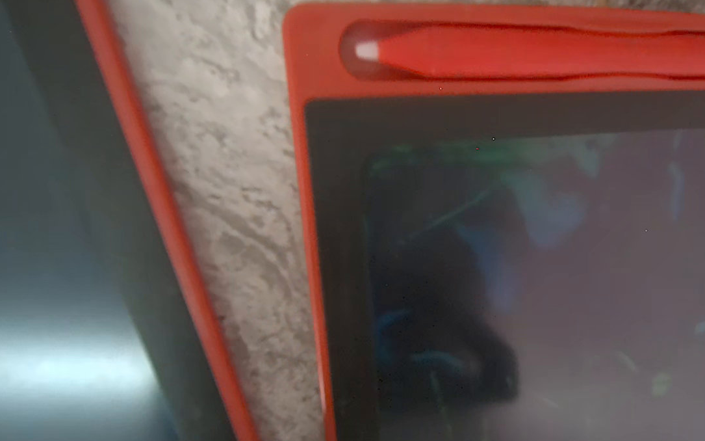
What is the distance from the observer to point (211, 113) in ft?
0.287

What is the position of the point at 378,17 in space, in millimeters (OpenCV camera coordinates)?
(6, -35, 84)

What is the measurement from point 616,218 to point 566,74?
35mm

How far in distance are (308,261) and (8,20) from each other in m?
0.057

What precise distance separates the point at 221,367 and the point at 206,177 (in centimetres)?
3.5

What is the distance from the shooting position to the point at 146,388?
0.093 metres

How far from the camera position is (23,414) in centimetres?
9.2

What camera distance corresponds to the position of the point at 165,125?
0.087 m

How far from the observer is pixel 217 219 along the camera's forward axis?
91 millimetres

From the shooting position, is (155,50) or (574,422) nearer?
(155,50)

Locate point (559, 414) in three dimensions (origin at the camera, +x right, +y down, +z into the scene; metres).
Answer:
(0.055, 0.048, 0.105)

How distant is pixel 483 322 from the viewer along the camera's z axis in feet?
0.321

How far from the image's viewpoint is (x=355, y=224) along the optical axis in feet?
0.295

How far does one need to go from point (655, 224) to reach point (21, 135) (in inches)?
5.18

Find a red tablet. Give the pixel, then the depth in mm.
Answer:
(563, 296), 99 mm

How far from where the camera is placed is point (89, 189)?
0.285 feet
